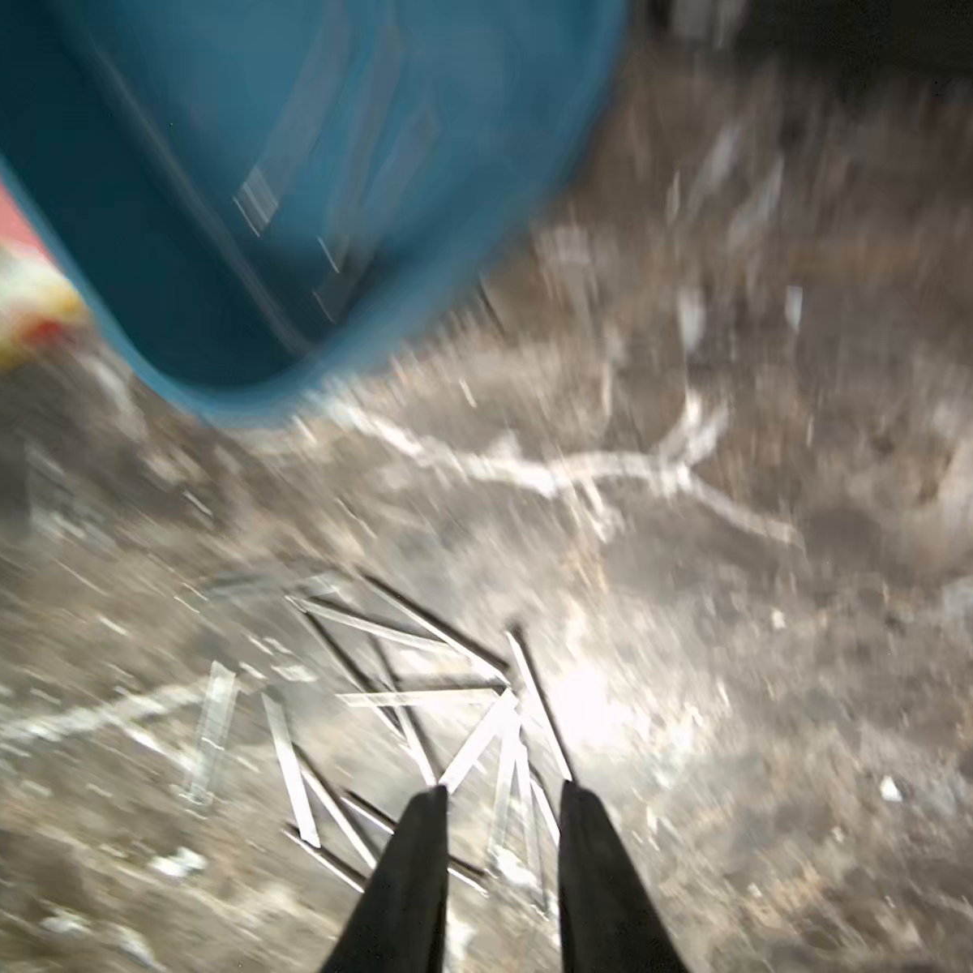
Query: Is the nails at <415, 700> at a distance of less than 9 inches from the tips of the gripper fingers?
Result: Yes
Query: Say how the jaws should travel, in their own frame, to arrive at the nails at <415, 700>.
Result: Left 1.4 inches, down 3.3 inches, forward 4.2 inches
